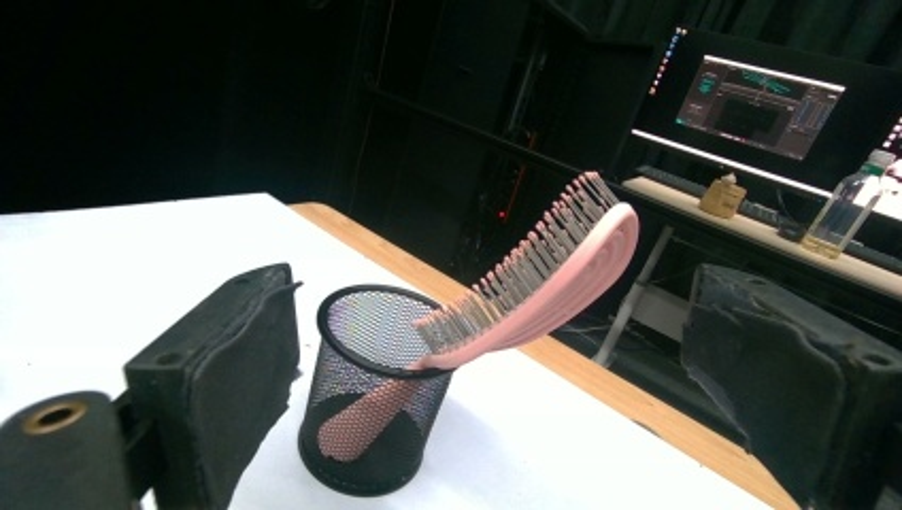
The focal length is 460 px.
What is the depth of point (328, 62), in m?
1.394
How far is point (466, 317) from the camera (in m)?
0.232
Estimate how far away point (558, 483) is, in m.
0.328
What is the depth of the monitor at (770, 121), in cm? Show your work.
Actual size: about 35.9 cm
Edge pixels: (759, 176), (786, 47)
Size in pixels = sqrt((786 - 759)^2 + (176 - 47)^2) = 132 px
Depth = focal length * actual size / size in pixels = 460 * 35.9 / 132 = 125.1 cm
